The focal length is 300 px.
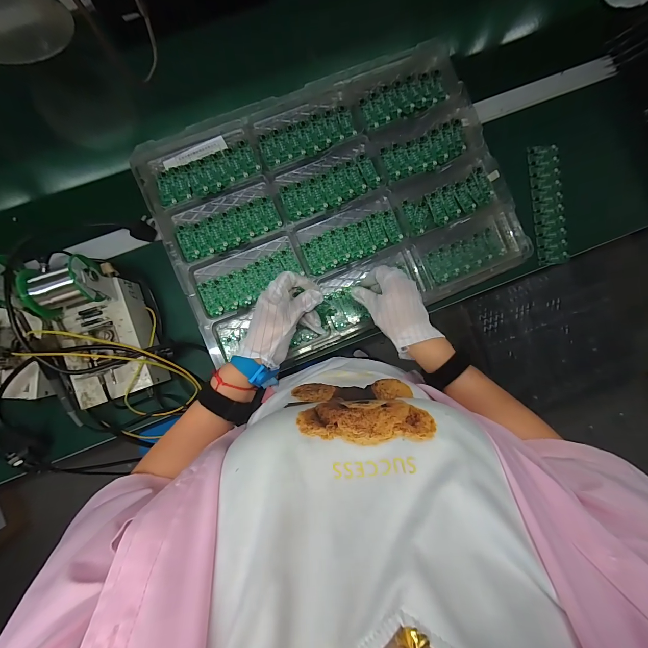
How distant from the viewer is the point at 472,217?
0.525 meters

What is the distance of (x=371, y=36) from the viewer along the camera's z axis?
65.7 cm

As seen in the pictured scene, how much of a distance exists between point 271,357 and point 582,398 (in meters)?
0.931

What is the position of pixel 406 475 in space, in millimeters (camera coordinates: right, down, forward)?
(51, 94, 188)

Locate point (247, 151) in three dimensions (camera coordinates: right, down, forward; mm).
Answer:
(-126, -284, 499)

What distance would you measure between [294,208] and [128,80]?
0.529 meters

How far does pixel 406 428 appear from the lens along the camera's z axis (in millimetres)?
212

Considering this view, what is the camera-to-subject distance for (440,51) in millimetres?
530

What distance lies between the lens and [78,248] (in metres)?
0.528

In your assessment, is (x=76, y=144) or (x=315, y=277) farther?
(x=76, y=144)

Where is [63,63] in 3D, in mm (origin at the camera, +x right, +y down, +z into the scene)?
(-515, -515, 600)

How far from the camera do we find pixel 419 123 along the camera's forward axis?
0.518m

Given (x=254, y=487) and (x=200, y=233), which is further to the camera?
(x=200, y=233)

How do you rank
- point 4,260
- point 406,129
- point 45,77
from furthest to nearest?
1. point 45,77
2. point 406,129
3. point 4,260

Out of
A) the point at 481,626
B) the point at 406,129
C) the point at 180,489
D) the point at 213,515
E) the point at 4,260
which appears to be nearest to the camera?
the point at 481,626

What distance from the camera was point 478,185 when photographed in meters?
0.516

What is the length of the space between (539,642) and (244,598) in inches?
5.22

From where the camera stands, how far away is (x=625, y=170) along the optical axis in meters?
0.628

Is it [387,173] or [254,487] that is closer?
[254,487]

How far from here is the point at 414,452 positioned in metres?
0.197

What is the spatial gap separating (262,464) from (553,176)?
2.377 feet

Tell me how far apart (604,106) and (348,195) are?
2.035ft

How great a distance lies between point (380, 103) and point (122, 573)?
0.646 metres
